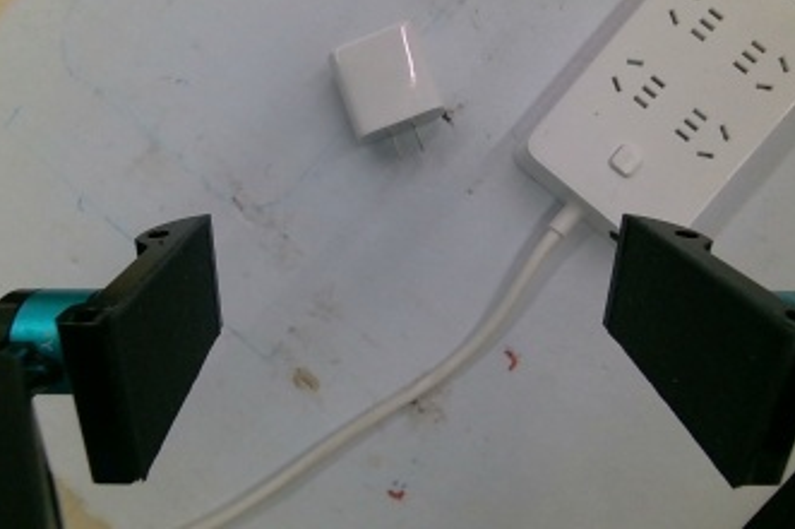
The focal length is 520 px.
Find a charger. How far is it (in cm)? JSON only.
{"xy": [390, 82], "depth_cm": 25.9}
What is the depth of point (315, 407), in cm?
28.8
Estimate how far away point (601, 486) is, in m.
0.274
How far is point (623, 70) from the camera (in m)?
0.250
